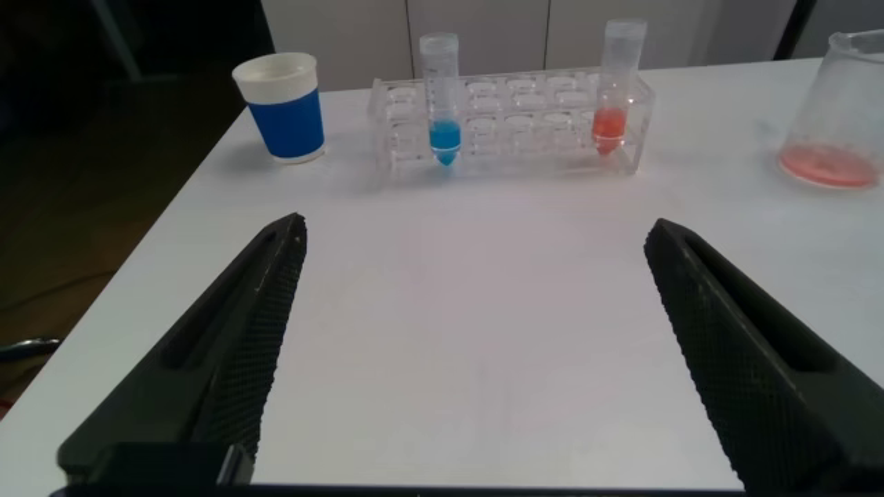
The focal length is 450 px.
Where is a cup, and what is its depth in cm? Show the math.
Position in the image: (286, 109)
Edge pixels: (272, 54), (284, 162)
Apparent size = sqrt((284 - 272)**2 + (162 - 54)**2) = 109 px
True size ~ 10.9 cm
Depth = focal length * true size / apparent size = 450 * 10.9 / 109 = 45.0 cm
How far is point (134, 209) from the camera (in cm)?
185.4
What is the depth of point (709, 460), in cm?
21.7
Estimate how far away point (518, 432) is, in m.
0.234
